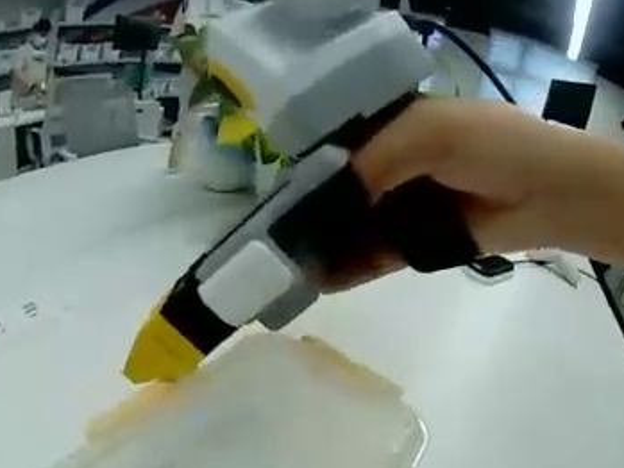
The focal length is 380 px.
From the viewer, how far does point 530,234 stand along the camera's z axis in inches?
5.30

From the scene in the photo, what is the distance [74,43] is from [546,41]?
5.839 m

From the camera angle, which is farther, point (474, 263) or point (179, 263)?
point (474, 263)

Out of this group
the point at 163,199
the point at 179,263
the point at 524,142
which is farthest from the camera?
the point at 163,199

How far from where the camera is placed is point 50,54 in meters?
3.300

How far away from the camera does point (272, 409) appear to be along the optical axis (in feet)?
0.770

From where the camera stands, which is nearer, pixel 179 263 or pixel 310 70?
pixel 310 70

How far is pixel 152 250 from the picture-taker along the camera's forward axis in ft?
1.375

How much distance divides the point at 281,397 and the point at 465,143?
20.8cm

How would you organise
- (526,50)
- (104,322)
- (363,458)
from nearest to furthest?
(363,458) → (104,322) → (526,50)

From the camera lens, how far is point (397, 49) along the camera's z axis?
118mm

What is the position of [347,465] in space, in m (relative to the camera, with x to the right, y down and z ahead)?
(0.022, 0.141, 0.201)

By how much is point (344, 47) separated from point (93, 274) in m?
0.353

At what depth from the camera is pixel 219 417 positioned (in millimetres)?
221

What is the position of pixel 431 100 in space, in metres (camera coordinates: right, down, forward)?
(0.041, -0.049, 0.125)

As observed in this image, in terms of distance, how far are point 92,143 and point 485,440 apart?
2.498 meters

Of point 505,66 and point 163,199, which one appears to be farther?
point 505,66

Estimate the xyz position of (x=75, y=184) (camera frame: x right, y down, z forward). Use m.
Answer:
(-0.450, -0.119, 0.628)

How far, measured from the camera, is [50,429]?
17.8 cm

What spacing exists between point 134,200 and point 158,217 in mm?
86

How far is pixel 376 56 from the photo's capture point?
11.6 centimetres

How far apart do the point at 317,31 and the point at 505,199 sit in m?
0.090

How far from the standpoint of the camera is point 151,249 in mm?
421
